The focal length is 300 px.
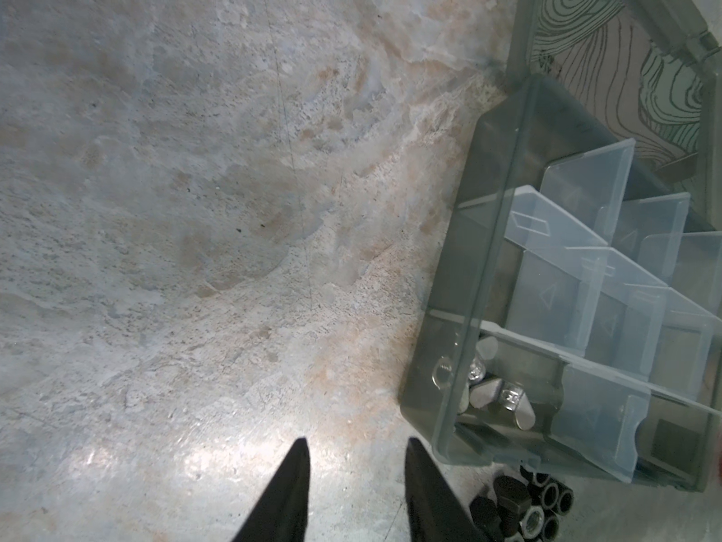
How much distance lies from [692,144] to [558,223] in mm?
298

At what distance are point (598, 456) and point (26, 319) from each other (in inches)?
13.05

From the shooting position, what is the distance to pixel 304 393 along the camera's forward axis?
6.59 inches

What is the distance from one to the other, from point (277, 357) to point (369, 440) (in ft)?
0.25

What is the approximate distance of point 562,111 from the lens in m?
0.18

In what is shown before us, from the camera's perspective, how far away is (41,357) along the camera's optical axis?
0.401 ft

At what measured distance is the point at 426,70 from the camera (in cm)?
19.3

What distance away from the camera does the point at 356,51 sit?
17.4 cm

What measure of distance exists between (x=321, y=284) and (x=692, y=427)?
0.36 metres

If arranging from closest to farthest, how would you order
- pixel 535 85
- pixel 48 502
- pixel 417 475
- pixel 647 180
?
pixel 417 475 → pixel 48 502 → pixel 535 85 → pixel 647 180

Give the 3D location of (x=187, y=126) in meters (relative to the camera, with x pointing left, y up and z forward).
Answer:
(0.081, 0.062, 0.142)

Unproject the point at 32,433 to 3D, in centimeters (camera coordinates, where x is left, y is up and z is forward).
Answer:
(13.5, -6.3, 12.2)

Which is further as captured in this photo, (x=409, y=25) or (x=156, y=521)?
(x=409, y=25)

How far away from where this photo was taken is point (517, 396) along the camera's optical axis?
20.6cm

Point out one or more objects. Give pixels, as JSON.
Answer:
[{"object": "containers", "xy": [464, 281]}]

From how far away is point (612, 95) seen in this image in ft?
0.88

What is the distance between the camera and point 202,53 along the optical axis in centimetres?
14.4

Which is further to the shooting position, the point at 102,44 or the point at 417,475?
the point at 102,44
